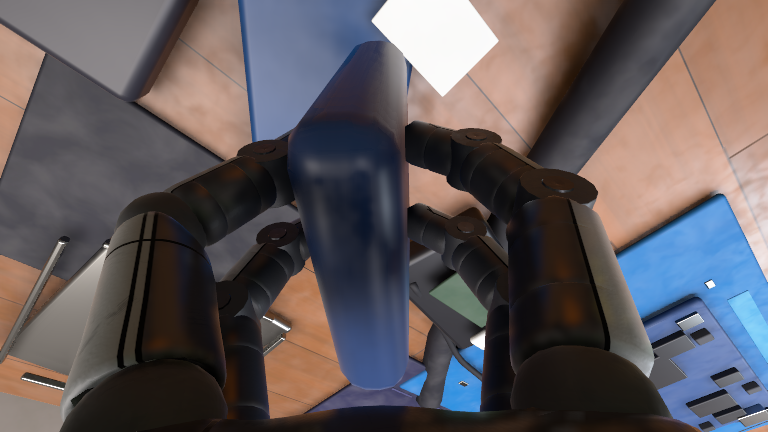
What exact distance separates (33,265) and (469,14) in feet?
1.678

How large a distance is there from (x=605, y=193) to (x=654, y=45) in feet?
0.607

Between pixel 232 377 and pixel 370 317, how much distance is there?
0.042 metres

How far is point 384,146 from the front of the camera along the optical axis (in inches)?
3.02

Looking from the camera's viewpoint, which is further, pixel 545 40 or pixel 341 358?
pixel 545 40

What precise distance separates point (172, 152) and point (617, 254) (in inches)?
20.35

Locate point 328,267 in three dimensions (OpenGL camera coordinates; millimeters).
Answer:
(-16, -15, -95)

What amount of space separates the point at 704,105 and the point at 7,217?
2.293ft

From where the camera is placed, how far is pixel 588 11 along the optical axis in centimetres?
26.7

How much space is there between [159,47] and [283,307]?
0.326m

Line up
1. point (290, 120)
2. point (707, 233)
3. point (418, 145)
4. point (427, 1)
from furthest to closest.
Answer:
point (707, 233), point (290, 120), point (427, 1), point (418, 145)

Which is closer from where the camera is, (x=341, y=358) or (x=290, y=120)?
(x=341, y=358)

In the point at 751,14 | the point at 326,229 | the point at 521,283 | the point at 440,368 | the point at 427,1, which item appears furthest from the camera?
the point at 440,368

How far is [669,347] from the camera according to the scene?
1.632 ft

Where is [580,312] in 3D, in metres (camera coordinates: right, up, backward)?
(0.029, -0.014, -0.049)

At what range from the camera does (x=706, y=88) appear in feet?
1.016

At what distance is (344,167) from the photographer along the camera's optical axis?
7.5cm

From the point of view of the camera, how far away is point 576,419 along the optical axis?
0.036 metres

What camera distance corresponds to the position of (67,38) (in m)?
0.226

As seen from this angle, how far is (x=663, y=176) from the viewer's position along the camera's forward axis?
0.364m

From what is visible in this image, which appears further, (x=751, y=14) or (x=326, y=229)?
(x=751, y=14)

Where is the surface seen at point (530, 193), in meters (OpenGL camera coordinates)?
(0.034, 0.005, -0.077)

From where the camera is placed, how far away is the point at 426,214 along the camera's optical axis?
0.136 metres
